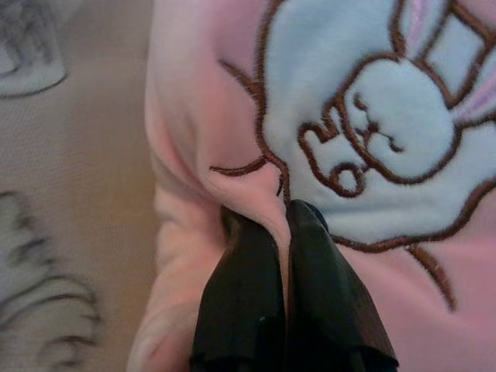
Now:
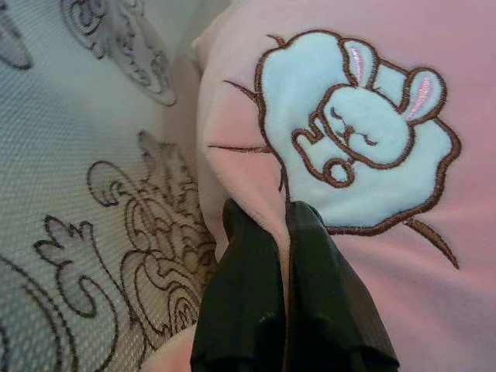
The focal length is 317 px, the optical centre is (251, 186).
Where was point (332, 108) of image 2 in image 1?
moved
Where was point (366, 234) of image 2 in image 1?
moved
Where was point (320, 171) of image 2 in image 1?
moved
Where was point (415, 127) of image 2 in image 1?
moved
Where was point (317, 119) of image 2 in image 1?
moved
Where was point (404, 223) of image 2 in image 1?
moved
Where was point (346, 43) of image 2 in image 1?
out of view
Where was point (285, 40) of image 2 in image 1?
out of view
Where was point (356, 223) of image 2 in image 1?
moved
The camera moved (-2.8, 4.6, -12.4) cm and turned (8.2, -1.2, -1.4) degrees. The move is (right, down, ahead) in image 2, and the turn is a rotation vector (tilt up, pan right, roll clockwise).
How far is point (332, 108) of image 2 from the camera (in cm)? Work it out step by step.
In image 1: it moved, so can't triangulate
Depth by eye ≈ 11.5 cm
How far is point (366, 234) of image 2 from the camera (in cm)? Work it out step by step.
In image 1: it moved, so can't triangulate
Depth by eye ≈ 9.9 cm
